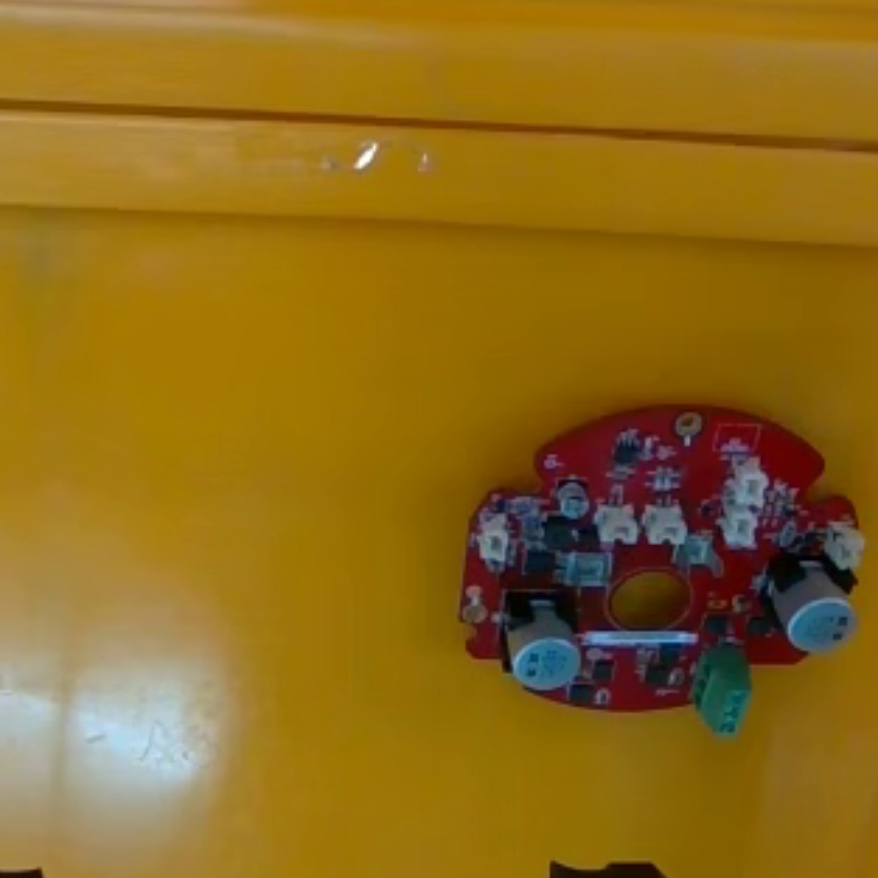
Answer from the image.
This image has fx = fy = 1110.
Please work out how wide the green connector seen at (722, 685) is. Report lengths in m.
0.013 m
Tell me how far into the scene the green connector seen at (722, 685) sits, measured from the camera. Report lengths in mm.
268 mm
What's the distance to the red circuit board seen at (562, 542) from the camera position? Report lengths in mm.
258 mm
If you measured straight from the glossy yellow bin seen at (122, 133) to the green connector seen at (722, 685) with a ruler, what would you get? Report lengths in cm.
19.7 cm
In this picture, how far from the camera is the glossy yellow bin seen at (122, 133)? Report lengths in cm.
17.4 cm
